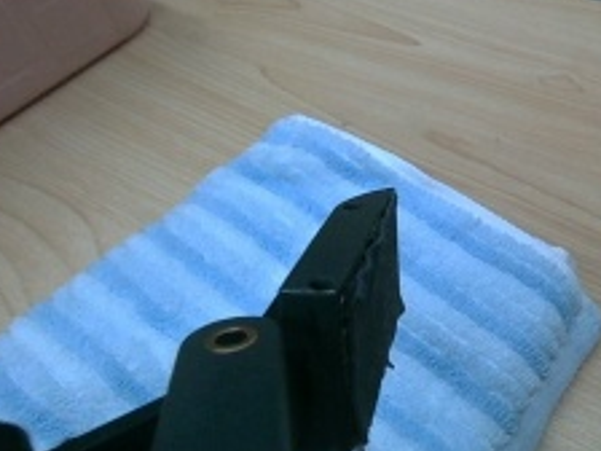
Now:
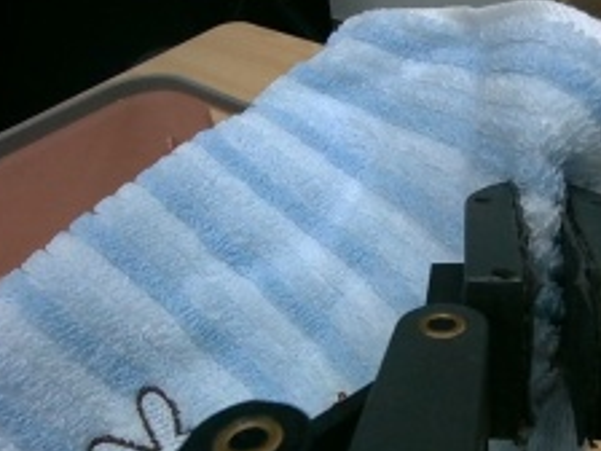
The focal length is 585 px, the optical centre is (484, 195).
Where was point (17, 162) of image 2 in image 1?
out of view
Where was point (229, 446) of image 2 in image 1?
on the gripper
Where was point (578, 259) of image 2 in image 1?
on the gripper
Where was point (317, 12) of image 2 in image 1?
out of view
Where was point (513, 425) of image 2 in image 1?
on the gripper
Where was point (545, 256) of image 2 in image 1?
moved
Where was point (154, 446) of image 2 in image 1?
out of view
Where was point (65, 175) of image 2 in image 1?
out of view
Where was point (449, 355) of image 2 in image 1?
on the gripper
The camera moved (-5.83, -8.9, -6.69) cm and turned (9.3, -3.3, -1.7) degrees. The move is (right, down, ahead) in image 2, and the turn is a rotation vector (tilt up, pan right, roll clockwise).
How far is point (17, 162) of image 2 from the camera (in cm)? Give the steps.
In image 1: out of view, so can't triangulate
Estimated depth ≈ 34.6 cm
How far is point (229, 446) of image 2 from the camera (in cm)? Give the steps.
In image 1: it moves with the camera, so can't triangulate
Estimated depth ≈ 5.5 cm
